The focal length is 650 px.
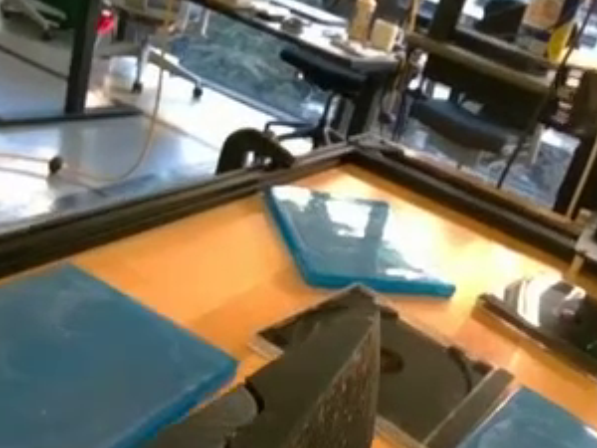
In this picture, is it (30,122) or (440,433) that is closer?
(440,433)

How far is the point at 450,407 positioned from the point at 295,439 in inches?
14.57

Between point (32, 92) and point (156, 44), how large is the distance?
33.65 inches

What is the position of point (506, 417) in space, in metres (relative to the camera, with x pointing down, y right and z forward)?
(0.126, 0.135, 0.403)

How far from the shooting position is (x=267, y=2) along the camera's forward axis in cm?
247.9

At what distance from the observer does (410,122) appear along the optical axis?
259.9 cm

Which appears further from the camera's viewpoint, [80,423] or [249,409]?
[80,423]

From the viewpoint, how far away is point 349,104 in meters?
2.763

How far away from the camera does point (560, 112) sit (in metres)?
0.586

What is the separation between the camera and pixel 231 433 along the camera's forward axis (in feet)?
0.216

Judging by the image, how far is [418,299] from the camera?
542 millimetres

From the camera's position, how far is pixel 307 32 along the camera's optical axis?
7.655ft

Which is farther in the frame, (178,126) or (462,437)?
(178,126)

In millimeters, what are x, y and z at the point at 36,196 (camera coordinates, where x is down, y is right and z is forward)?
(-103, -931, 2549)

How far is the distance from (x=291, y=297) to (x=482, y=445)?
0.599 ft

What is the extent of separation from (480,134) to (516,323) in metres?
1.923

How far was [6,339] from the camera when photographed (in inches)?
14.55

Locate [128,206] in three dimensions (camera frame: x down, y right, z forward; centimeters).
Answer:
(-1.4, -12.6, 52.4)

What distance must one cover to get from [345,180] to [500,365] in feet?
1.128

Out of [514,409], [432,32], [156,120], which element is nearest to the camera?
[514,409]

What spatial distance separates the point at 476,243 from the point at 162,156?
2718 mm

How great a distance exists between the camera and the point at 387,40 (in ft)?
8.877

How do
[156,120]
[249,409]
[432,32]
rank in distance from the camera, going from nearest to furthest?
[249,409]
[432,32]
[156,120]
